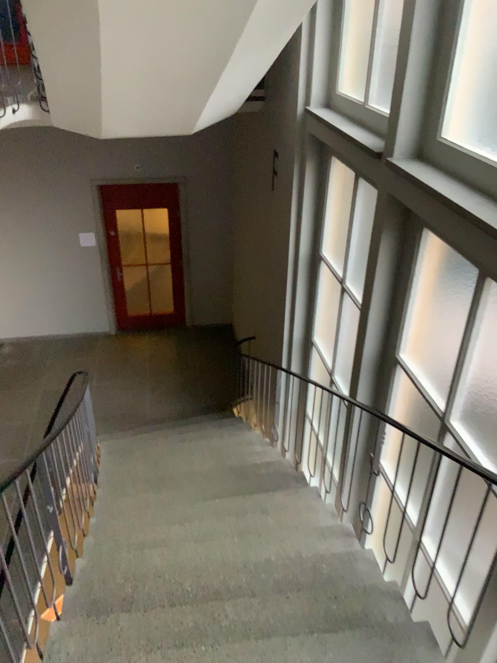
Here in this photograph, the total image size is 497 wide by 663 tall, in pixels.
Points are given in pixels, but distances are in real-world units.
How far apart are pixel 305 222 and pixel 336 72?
3.94 ft

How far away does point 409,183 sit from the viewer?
8.99ft

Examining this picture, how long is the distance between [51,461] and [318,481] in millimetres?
2059

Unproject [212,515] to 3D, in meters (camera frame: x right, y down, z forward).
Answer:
(-0.24, 1.29, 3.76)

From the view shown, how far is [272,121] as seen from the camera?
16.0 feet

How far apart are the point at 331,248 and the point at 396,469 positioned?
92.0 inches

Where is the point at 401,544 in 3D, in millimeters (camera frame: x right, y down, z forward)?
(774, 1104, 2801)

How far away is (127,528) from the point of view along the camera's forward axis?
355 centimetres

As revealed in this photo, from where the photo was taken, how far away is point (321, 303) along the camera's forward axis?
4.68m

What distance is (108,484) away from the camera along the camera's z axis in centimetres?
450

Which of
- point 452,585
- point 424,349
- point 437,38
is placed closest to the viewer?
point 452,585

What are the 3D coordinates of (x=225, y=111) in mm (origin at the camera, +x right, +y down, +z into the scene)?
(-173, -1654, 4328)

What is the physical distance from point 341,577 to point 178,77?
307 cm

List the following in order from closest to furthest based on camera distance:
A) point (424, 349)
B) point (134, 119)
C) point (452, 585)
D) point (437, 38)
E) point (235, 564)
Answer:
point (452, 585) < point (437, 38) < point (235, 564) < point (424, 349) < point (134, 119)

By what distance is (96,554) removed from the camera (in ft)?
10.3

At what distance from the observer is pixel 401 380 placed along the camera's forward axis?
3.45 m

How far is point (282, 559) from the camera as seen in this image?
3.04 meters

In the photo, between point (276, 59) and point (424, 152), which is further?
point (276, 59)

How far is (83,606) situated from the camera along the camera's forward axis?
2580mm

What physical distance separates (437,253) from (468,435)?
3.15 ft

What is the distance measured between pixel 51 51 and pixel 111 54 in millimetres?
361

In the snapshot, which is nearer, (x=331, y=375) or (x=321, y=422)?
(x=321, y=422)

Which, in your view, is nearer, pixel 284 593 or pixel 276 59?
pixel 284 593
